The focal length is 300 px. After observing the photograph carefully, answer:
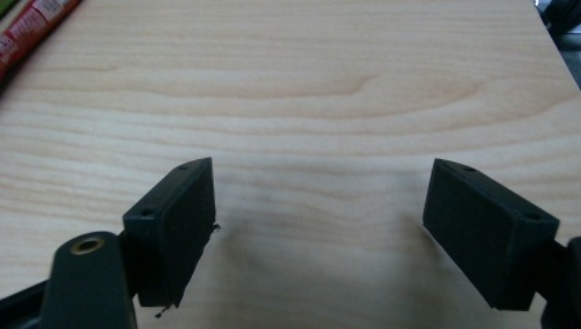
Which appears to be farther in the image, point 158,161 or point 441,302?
point 158,161

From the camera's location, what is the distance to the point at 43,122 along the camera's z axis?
0.473ft

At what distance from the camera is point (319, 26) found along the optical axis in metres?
0.17

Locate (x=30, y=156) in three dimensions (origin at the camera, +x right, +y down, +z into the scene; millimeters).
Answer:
(-117, -3, 134)

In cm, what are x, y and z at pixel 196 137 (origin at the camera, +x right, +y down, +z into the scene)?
(-4.2, -1.2, 13.4)

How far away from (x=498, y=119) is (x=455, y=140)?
24 millimetres

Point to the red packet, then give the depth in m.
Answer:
[30,25], 0.166 m

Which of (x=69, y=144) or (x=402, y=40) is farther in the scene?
(x=402, y=40)

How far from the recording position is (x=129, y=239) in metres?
0.06

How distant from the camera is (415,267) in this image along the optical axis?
10.1 centimetres

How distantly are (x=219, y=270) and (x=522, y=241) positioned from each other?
0.09 meters

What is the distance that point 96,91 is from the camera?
0.15m

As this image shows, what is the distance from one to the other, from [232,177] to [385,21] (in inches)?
4.94

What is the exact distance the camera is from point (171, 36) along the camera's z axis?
0.17 meters

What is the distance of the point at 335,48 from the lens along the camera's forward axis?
0.523 feet

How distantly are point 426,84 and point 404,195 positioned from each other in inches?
2.44

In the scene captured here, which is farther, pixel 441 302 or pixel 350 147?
pixel 350 147

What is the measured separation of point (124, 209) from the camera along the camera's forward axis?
0.12 m
